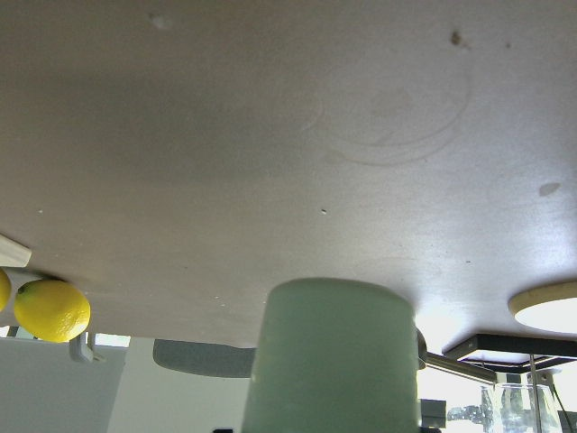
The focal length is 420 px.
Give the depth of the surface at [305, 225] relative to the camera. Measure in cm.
26.9 centimetres
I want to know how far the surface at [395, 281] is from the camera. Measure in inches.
14.2 inches
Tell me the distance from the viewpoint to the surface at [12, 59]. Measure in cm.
15.6 centimetres
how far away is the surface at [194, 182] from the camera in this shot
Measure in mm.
231 millimetres
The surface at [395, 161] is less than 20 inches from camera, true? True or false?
True
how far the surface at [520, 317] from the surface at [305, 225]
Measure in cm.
25.4 centimetres
